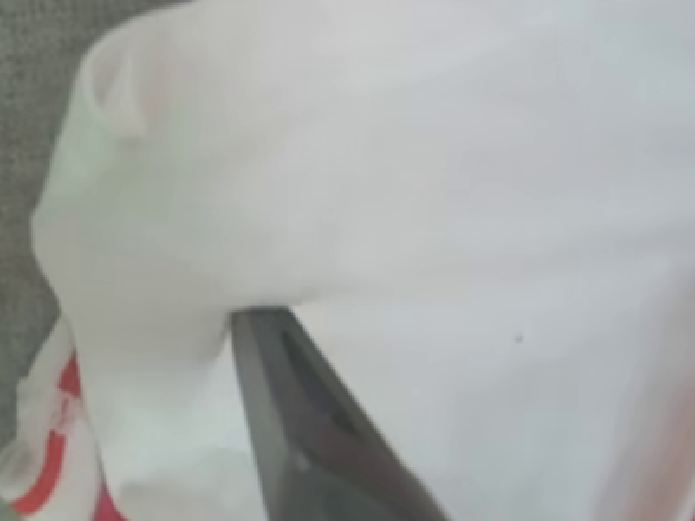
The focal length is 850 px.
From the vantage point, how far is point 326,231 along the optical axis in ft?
0.351

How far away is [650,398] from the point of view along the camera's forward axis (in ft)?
0.492

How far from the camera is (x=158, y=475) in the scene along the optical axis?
0.365ft

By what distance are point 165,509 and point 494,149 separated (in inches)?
2.50

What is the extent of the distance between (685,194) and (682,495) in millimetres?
52

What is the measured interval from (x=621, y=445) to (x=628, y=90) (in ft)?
0.189

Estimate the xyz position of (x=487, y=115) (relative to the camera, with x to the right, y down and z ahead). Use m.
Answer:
(0.017, -0.019, 0.115)

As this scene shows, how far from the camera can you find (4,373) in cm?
10.6

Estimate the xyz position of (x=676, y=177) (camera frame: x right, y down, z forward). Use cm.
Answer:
(4.4, -1.2, 13.3)

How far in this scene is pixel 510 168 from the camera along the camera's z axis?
11.9cm

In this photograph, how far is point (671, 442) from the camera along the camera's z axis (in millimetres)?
154

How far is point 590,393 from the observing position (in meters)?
0.145

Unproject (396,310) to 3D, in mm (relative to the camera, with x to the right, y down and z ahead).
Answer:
(6, 6, 120)

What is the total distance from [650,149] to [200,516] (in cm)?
7.8

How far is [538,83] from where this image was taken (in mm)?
117

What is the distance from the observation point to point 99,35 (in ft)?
0.313
